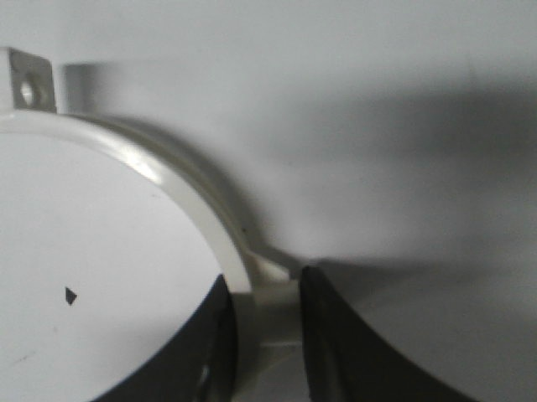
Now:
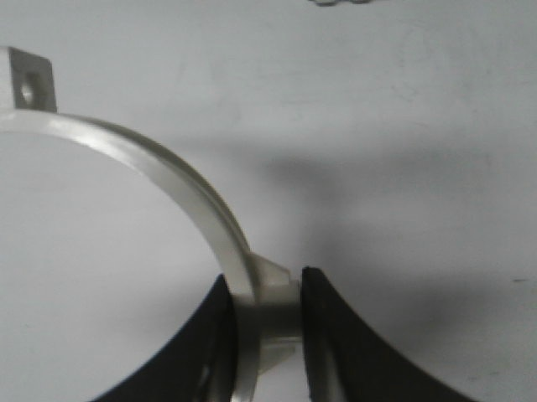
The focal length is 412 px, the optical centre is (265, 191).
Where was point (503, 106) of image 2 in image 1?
out of view
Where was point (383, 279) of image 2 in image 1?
out of view
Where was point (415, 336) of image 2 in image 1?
out of view
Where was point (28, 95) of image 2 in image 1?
moved
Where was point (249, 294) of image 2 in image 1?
moved
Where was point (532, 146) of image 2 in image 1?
out of view
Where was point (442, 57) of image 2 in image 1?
out of view
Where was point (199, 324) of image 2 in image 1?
on the gripper
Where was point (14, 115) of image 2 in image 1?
moved
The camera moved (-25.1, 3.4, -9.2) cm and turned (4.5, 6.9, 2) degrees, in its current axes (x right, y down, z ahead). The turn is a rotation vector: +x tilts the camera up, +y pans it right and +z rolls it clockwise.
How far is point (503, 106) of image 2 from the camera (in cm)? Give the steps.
Same point in image 1: out of view, so can't triangulate
Depth by eye ≈ 21.5 cm
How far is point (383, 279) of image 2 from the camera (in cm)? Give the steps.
Same point in image 1: out of view, so can't triangulate
Depth by eye ≈ 21.2 cm
